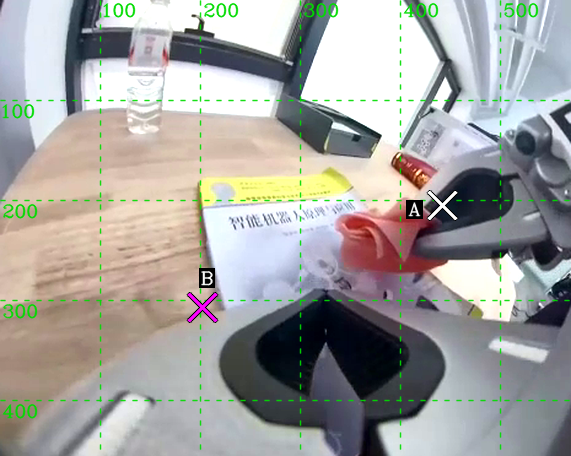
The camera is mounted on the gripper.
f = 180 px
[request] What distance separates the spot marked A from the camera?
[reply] Roughly 11.8 cm
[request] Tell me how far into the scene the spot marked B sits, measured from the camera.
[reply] Roughly 12.2 cm
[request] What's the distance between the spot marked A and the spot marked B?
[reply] Roughly 19.8 cm
